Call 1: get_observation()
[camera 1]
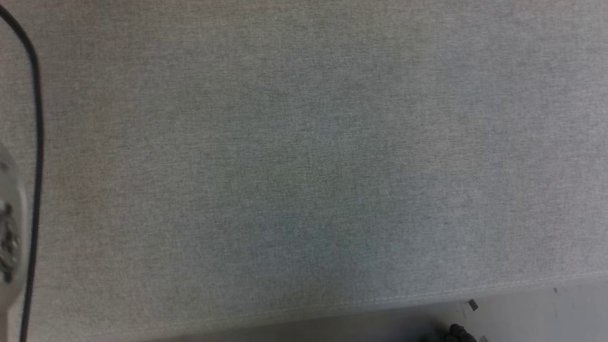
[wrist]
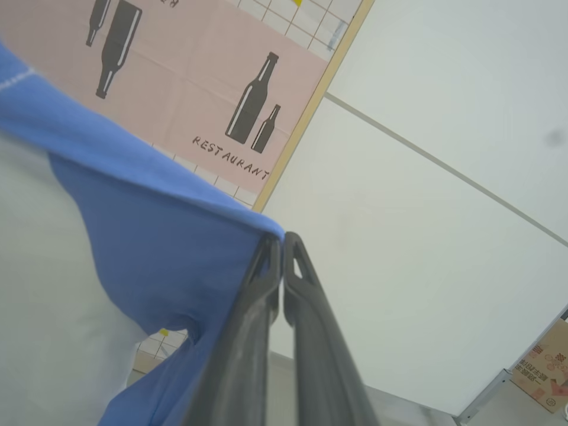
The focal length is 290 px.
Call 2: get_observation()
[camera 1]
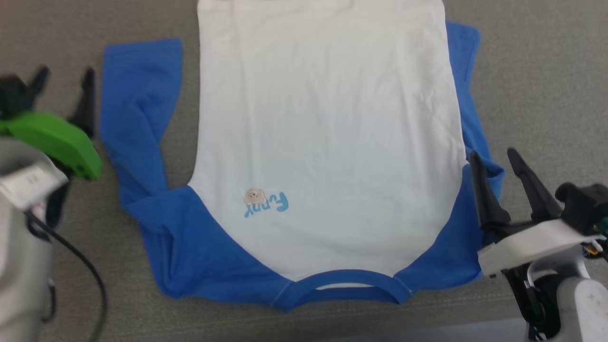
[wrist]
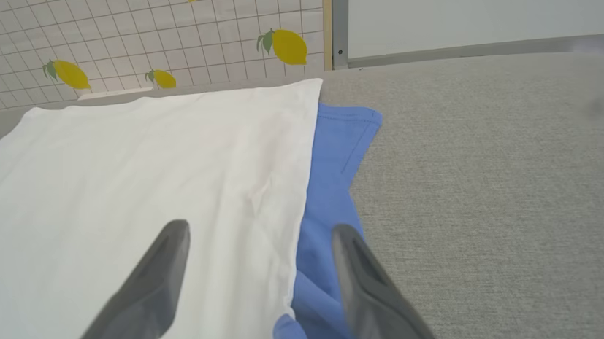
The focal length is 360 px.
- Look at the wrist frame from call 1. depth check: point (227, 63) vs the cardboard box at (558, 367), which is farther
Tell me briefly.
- The cardboard box at (558, 367) is deeper.
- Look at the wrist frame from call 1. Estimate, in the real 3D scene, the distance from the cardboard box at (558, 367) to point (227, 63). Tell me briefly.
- I get 280.8 cm.
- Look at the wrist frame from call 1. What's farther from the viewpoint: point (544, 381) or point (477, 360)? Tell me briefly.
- It's point (544, 381).
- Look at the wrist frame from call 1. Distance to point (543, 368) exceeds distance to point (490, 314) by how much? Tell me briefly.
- Around 102.7 cm deeper.
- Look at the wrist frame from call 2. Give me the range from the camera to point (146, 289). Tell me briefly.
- That's 7.6 cm.
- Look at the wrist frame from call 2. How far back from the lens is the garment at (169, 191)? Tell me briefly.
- Approximately 27.0 cm.
